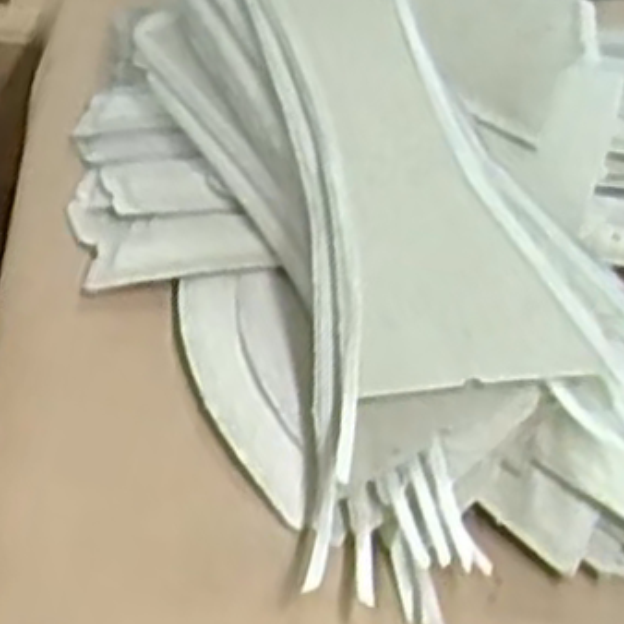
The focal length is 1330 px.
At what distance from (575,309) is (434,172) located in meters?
0.050

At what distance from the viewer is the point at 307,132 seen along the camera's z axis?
0.355 metres

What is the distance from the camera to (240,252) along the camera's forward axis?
0.375 metres

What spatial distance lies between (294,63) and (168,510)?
12.2cm

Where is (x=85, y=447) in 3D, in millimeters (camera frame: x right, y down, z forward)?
(-59, 35, 347)

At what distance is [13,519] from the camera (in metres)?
0.334

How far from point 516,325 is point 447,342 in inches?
0.67

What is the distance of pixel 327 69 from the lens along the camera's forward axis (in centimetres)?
35.1

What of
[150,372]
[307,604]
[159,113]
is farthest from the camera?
[159,113]

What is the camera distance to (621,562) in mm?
334

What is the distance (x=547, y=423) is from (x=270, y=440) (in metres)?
0.071

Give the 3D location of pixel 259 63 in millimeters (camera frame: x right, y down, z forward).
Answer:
(-15, -69, 366)

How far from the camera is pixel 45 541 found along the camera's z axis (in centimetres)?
32.9

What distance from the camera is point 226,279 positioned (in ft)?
1.213

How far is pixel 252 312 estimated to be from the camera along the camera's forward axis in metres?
0.364

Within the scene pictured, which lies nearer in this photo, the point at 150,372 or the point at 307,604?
the point at 307,604

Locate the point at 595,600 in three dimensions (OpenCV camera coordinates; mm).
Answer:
(70, 71, 332)

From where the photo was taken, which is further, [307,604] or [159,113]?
[159,113]

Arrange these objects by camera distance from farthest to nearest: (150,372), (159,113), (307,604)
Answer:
(159,113)
(150,372)
(307,604)

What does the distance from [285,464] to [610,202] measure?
0.430 ft

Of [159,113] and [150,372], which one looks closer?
[150,372]

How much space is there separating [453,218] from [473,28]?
0.228 feet

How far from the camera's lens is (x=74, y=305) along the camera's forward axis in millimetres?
373
